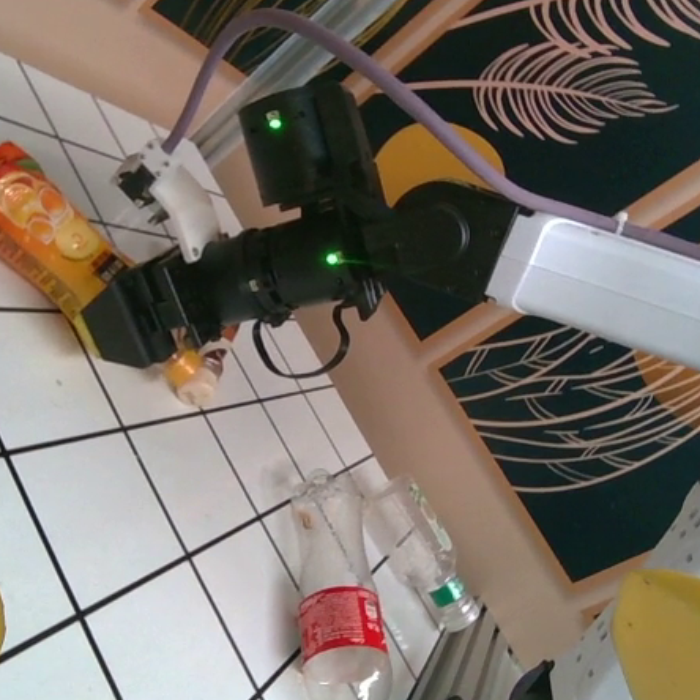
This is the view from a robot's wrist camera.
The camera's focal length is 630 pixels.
Compute the lateral displacement of the red label located at <341, 615> from the center of the fingertips. Roughly is fine.
right by 3 cm

Quick check: fingertips to the red label located at <341, 615>, along the approach axis, how far? Roughly is fine.
approx. 25 cm

What about the red-labelled bottle located at <344, 651>, within 30 cm of the jaw tips? (Y/N)
N

Using the camera on my hand, how far up or down is the red label located at <341, 615> from where I point? Roughly is fine.
down by 28 cm

